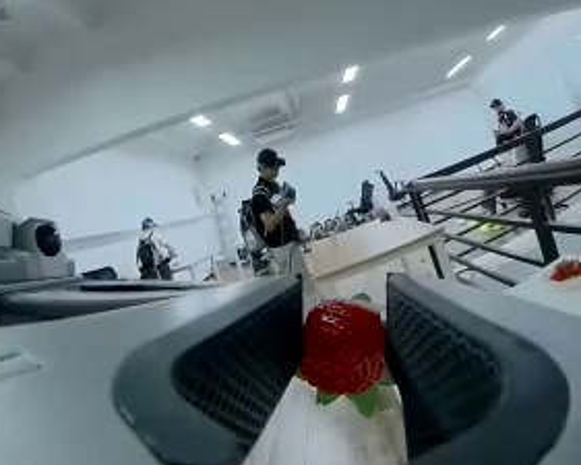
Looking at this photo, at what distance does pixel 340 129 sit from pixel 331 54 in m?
4.515

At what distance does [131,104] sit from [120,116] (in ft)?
0.490

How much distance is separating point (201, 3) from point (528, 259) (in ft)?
10.200

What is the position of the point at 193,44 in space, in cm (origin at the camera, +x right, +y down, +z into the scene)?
(-93.3, -158.9, 241.5)

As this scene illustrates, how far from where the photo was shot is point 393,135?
668.6 centimetres

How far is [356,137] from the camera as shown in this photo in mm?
6767

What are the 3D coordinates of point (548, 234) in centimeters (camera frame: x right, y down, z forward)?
(95.3, 7.5, 96.3)

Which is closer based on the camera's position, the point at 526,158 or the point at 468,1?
the point at 468,1

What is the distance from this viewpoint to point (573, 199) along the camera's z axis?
2.639 meters

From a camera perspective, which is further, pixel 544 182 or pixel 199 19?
pixel 199 19

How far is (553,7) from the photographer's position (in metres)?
2.005

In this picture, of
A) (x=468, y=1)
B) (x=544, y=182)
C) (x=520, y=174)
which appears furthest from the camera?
(x=468, y=1)

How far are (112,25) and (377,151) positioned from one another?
580.8cm

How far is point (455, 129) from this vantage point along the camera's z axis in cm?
649.6

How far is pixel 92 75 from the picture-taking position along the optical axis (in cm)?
254.6

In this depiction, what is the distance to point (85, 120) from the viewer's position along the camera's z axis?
264.6 centimetres

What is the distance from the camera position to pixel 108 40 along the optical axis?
96.50 inches

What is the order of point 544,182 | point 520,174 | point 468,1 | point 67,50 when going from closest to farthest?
point 544,182 < point 520,174 < point 468,1 < point 67,50

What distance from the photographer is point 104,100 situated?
258.8cm

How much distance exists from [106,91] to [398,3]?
9.440 feet

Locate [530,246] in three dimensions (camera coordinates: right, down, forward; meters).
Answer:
(2.093, 0.267, 2.369)

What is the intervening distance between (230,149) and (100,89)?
15.396ft

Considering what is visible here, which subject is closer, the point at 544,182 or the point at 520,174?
the point at 544,182
